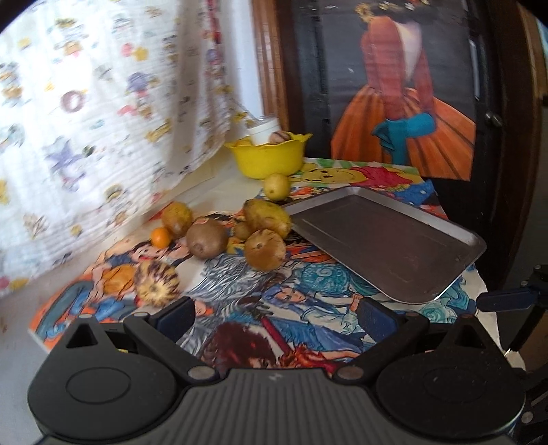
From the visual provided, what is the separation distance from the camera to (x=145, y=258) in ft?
1.13

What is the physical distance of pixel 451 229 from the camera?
0.31 m

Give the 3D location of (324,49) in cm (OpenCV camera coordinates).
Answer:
(17.5, -68.5, 72.9)

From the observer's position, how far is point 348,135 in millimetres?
875

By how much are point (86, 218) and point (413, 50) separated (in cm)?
105.1

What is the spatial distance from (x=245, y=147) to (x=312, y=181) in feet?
0.58

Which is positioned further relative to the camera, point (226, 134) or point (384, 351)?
point (226, 134)

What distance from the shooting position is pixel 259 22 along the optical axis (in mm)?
556

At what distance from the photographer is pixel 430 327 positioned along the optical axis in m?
0.08

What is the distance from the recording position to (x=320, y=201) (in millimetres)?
458

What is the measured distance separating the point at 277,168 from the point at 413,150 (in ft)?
1.94

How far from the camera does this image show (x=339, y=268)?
28.7 cm

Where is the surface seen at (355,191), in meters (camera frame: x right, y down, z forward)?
(0.155, -0.090, 0.479)

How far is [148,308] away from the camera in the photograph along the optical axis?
247mm

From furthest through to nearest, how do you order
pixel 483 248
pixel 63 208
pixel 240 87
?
1. pixel 240 87
2. pixel 483 248
3. pixel 63 208

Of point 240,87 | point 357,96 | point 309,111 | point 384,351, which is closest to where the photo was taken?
point 384,351

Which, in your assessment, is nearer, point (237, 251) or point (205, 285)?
point (205, 285)

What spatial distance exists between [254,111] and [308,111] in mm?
258

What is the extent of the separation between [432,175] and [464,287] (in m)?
0.81

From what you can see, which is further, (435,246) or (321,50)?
(321,50)

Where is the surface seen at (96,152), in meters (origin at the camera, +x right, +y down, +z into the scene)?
(-0.241, -0.114, 0.263)

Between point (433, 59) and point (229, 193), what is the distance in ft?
2.87

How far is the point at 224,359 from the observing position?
0.18 metres
